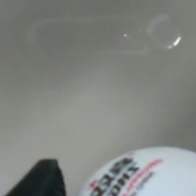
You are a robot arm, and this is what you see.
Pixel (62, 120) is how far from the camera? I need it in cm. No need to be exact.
Maybe 16 cm.
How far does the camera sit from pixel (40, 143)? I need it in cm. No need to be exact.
It's roughly 16 cm from the lens.
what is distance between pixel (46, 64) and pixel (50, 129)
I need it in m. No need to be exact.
Approximately 0.02 m.
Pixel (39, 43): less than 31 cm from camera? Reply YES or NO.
YES
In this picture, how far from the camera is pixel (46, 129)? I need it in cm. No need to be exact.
It's roughly 16 cm from the lens.
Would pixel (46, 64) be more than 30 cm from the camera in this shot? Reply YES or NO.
NO
